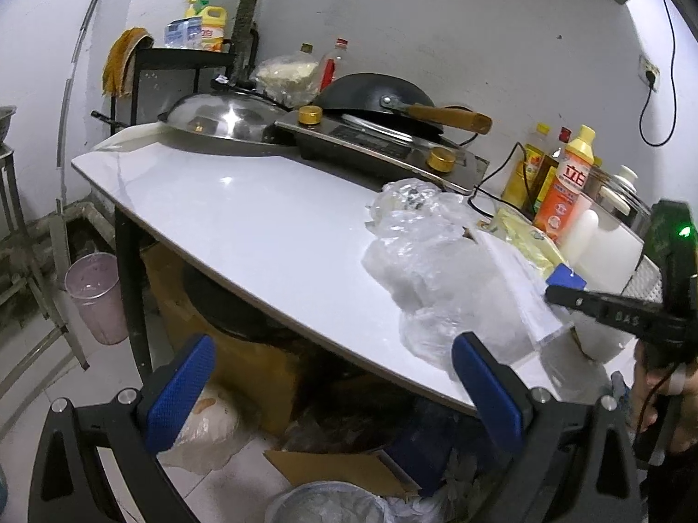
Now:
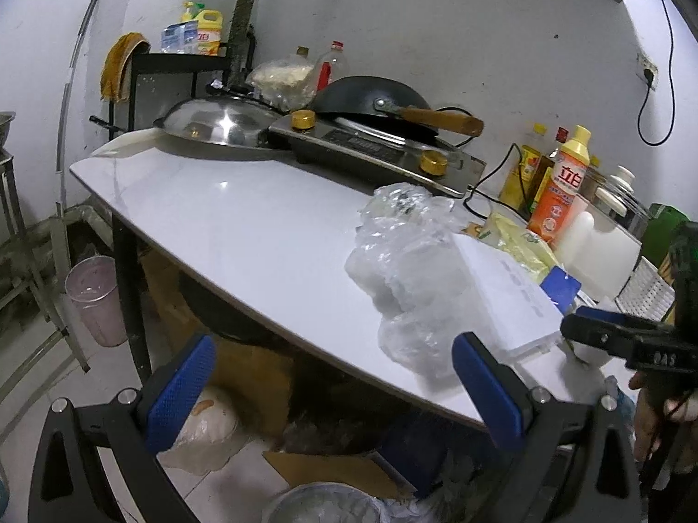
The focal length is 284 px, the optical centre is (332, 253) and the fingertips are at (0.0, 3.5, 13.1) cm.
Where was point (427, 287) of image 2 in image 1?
[448, 281]
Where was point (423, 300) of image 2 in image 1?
[445, 295]
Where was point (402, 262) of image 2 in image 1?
[424, 257]
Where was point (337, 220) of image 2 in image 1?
[345, 217]
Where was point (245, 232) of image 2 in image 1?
[253, 227]
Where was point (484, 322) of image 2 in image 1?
[504, 317]
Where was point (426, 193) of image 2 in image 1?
[435, 189]
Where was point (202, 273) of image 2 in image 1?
[211, 267]
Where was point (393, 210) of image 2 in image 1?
[404, 205]
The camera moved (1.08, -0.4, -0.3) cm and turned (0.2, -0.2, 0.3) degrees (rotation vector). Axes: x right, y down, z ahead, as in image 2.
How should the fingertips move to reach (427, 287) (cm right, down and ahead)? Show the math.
In image 1: (448, 281)
Lens distortion: too large to triangulate
Estimated depth ≈ 20.6 cm
Right of the camera ≈ 7.2 cm
Down from the camera ≈ 2.6 cm
Offset = (right, down, depth) − fingertips = (7.2, 2.6, 20.6) − (0.0, 3.5, 13.1) = (7.2, -0.9, 7.5) cm
Between the fingers? no
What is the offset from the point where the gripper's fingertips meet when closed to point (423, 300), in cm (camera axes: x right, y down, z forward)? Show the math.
In image 1: (445, 295)
Lens distortion: too large to triangulate
Estimated depth ≈ 20.3 cm
Right of the camera ≈ 6.9 cm
Down from the camera ≈ 3.6 cm
Offset = (right, down, depth) − fingertips = (6.9, 3.6, 20.3) − (0.0, 3.5, 13.1) = (6.9, 0.1, 7.2) cm
Between the fingers? no
